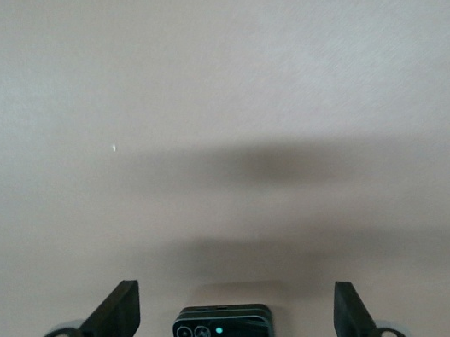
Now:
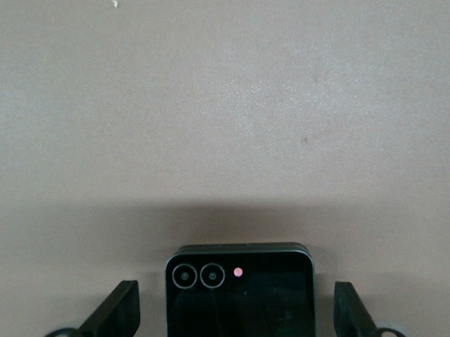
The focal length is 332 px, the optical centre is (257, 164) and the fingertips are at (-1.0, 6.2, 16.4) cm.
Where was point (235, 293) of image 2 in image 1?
out of view
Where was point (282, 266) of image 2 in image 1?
[248, 326]
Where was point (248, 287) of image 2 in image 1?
out of view
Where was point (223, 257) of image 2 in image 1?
[208, 321]
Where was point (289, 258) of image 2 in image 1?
[252, 321]
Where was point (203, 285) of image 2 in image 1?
out of view
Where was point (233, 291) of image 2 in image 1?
out of view
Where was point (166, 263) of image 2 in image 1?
[172, 325]
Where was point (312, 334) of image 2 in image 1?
out of view
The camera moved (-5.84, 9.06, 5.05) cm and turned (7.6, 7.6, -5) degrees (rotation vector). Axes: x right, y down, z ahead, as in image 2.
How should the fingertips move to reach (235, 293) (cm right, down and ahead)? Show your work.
Same point in image 1: out of view, so can't triangulate
Estimated depth: about 15.6 cm
Right of the camera = (x - centre x) * depth / focal length = (235 - 257) * 15.6 / 332 = -1.0 cm
Down from the camera = (y - centre y) * depth / focal length = (293 - 164) * 15.6 / 332 = 6.1 cm
Offset = (right, down, depth) - fingertips = (-1.0, 6.1, 15.6) - (-1.0, 6.2, 16.4) = (0.0, -0.1, -0.8) cm
Between the fingers? yes
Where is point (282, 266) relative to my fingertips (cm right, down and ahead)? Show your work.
Same point in image 1: (248, 326)
Lens distortion: small
Corrected for the turn = (248, 326) rotated by (-7.6, -7.6, 5) degrees = (183, 384)
Disparity in y = 384 - 266 = 118 px
Pixels from centre = 384 - 164 = 220 px
Depth = (focal length * move down - pixels from centre * move ahead) / disparity = (332 * 9.06 - 220 * 5.05) / 118 = (3007.92 - 1111) / 118 = 1896.92 / 118 = 16.1 cm
Right of the camera = (x - centre x) * depth / focal length = (282 - 257) * 16.1 / 332 = 1.2 cm
Down from the camera = (y - centre y) * depth / focal length = (266 - 164) * 16.1 / 332 = 4.9 cm
Offset = (right, down, depth) - fingertips = (1.2, 4.9, 16.1) - (-1.0, 6.2, 16.4) = (2.2, -1.3, -0.3) cm
Between the fingers? maybe
